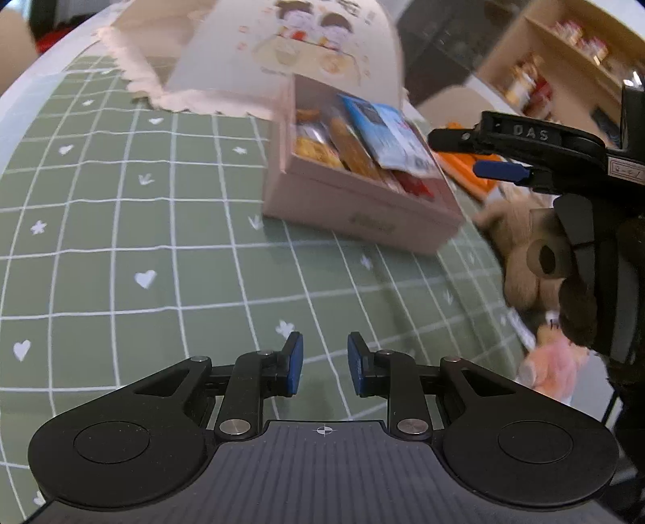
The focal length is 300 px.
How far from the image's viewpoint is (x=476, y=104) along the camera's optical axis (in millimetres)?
1127

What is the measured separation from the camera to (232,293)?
0.706 feet

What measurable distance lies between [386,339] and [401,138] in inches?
8.83

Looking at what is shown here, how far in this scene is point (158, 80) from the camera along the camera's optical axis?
30.7 centimetres

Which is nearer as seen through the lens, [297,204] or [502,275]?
[297,204]

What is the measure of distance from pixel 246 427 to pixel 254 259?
7.43 inches

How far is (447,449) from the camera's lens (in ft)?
0.166

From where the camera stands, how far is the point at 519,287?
362 millimetres

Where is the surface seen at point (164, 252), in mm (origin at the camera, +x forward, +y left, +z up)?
(206, 120, 10)

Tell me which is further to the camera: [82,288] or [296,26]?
[296,26]

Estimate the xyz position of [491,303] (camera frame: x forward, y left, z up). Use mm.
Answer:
(359, -226, -50)

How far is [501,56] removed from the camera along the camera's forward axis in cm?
105.7

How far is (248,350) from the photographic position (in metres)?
0.197

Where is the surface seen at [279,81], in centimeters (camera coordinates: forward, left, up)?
(36.0, 6.0, 25.7)

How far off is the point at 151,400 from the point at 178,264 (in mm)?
161

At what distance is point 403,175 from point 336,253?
4.84 inches

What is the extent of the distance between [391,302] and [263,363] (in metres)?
0.201

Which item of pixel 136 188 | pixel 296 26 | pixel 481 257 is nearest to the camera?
pixel 136 188

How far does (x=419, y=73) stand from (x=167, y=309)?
1.919m

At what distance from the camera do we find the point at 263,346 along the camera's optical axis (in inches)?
8.01

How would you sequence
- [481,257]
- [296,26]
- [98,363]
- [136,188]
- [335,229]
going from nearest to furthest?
[98,363], [136,188], [335,229], [296,26], [481,257]

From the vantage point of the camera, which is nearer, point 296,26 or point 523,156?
point 523,156

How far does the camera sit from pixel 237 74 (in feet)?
1.090
